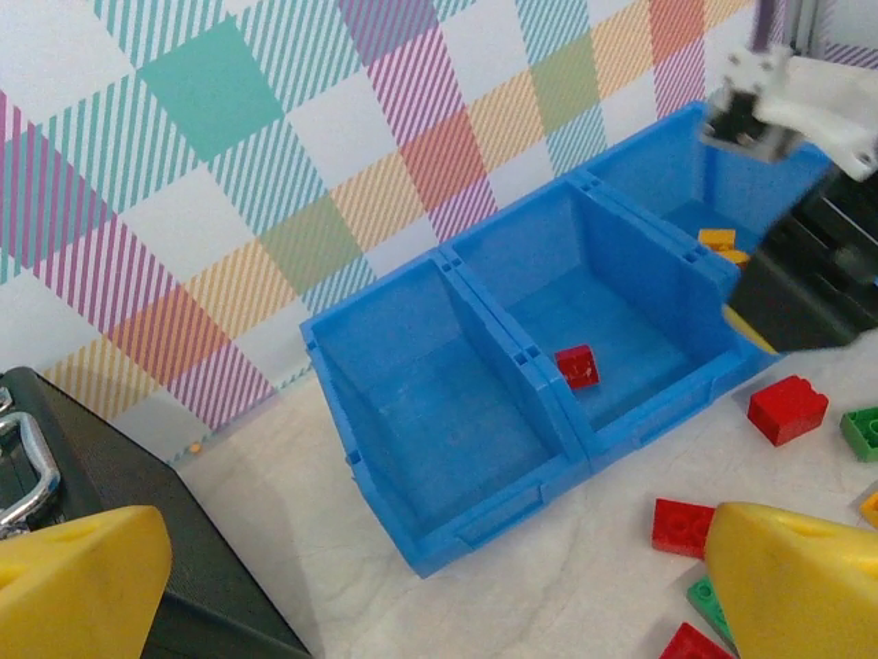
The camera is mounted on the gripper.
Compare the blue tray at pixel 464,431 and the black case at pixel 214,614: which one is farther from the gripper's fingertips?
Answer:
blue tray
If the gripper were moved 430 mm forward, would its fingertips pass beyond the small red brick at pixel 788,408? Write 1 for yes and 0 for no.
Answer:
1
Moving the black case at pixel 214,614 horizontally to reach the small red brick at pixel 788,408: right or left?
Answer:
right
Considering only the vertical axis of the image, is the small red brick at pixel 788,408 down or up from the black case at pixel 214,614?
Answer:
up
